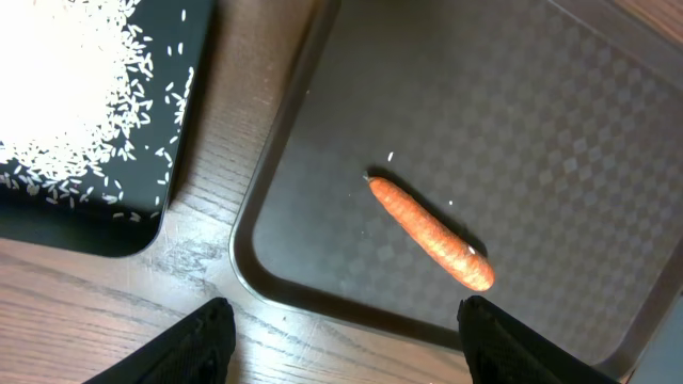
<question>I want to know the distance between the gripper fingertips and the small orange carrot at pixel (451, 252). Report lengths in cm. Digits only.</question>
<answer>18.3</answer>
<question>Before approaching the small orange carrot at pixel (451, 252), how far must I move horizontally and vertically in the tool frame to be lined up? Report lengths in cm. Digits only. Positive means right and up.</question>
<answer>8.0, -8.1</answer>
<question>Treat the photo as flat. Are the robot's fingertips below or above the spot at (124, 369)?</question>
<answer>above</answer>
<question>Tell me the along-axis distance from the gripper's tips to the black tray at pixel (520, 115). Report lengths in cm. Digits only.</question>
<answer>20.1</answer>
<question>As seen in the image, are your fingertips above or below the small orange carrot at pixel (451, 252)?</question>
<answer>below</answer>
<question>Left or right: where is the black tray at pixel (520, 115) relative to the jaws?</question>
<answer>right</answer>
